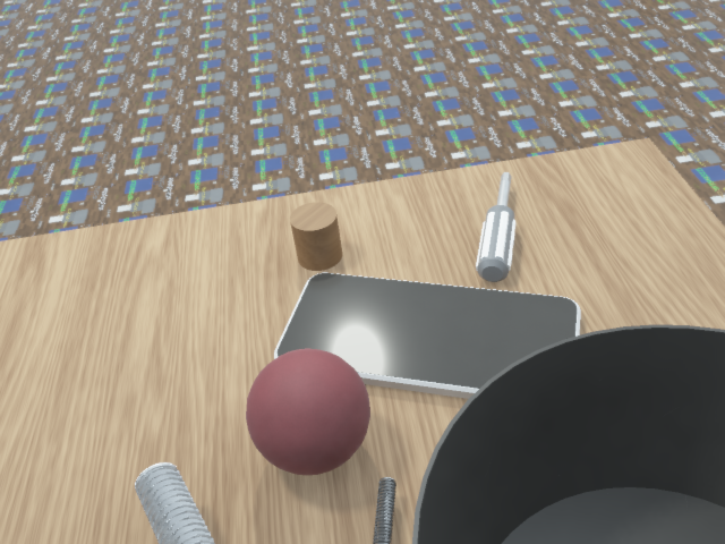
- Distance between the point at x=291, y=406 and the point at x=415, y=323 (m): 0.11 meters
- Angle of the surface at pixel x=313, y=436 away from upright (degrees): 27°
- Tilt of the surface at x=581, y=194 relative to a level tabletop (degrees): 0°
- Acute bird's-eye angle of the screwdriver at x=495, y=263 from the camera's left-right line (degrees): 77°
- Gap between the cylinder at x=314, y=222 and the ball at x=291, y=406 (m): 0.10 meters
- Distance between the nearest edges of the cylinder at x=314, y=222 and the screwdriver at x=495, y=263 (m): 0.08 meters
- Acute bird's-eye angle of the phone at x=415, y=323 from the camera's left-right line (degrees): 15°
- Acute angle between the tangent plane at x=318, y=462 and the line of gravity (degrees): 4°
